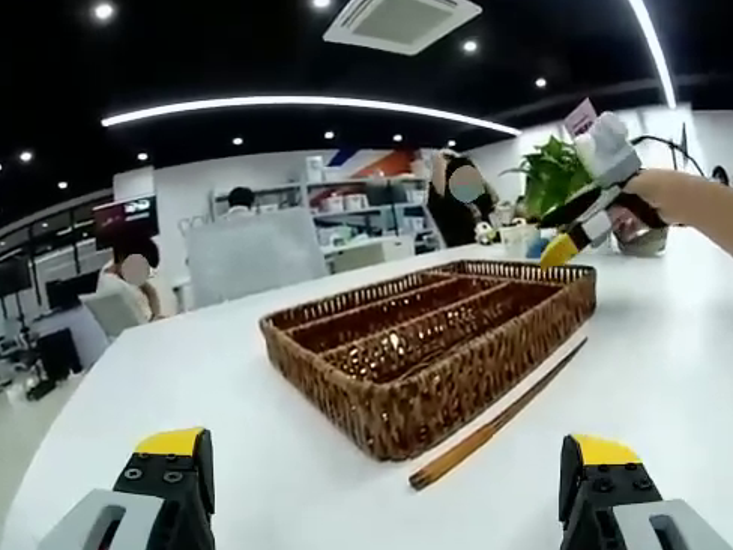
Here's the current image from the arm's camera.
### For the log: distance between the surface at x=407, y=122 and the surface at x=515, y=543? Reply in plain English.
The surface at x=515, y=543 lies at a distance from the surface at x=407, y=122 of about 6131 millimeters.

### For the log: distance between the surface at x=368, y=466 and the surface at x=604, y=403? Reply in plain English.
The surface at x=604, y=403 lies at a distance from the surface at x=368, y=466 of about 161 millimeters.

### For the log: distance between the surface at x=340, y=236 and the surface at x=164, y=244? Reply in plain English.
The surface at x=164, y=244 lies at a distance from the surface at x=340, y=236 of about 3217 millimeters.

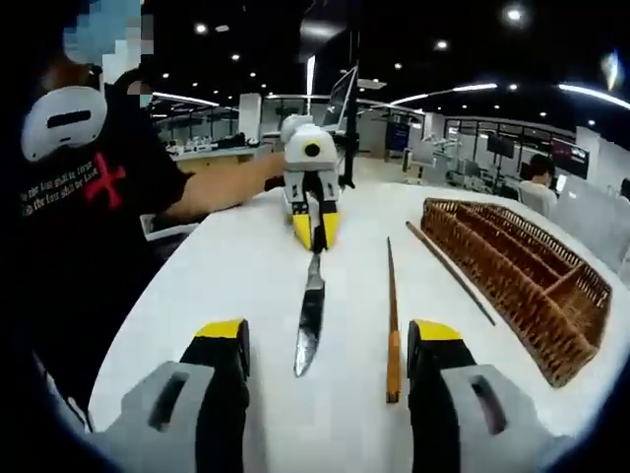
### For the log: distance between the surface at x=281, y=323 and the surface at x=402, y=190? Reply in plain English.
The surface at x=402, y=190 lies at a distance from the surface at x=281, y=323 of about 519 millimeters.

### For the log: distance between the surface at x=332, y=82 and the surface at x=331, y=74? Reply in plain English.
The surface at x=331, y=74 lies at a distance from the surface at x=332, y=82 of about 428 millimeters.

### For the log: distance between the surface at x=262, y=358 and the surface at x=357, y=370? Reply in plain English.
The surface at x=357, y=370 lies at a distance from the surface at x=262, y=358 of about 71 millimeters.

